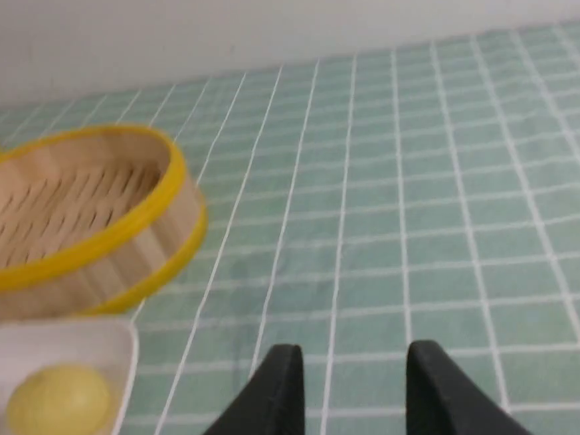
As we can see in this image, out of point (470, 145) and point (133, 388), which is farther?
point (470, 145)

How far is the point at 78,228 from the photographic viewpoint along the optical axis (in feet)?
1.62

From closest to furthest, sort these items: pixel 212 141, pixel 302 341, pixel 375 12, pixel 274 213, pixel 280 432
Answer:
1. pixel 280 432
2. pixel 302 341
3. pixel 274 213
4. pixel 212 141
5. pixel 375 12

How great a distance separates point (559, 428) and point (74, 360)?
0.29m

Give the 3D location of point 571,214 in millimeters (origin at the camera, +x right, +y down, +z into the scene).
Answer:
(200, -2, 418)

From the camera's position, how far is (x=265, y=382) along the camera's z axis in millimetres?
98

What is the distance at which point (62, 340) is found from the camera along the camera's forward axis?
0.41 metres

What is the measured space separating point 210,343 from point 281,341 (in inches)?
1.92

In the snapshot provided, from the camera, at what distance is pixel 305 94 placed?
0.70m

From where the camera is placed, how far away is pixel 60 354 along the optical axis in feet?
1.33

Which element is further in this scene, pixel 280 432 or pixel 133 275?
pixel 133 275

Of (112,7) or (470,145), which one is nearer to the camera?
(470,145)

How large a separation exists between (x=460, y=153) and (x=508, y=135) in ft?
0.16

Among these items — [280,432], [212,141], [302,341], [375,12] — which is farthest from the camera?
[375,12]

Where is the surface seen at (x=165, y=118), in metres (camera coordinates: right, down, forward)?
(-0.146, -0.116, 0.725)

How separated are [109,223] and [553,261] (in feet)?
1.10

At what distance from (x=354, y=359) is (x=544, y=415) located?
0.357 ft

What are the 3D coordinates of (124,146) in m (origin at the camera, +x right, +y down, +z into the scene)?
(-0.153, -0.066, 0.572)

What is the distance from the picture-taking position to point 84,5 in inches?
30.09

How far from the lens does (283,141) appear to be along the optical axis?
61.3cm

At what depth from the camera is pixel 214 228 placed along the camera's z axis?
1.671ft

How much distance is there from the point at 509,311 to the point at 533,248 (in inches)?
2.53

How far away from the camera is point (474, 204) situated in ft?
1.49
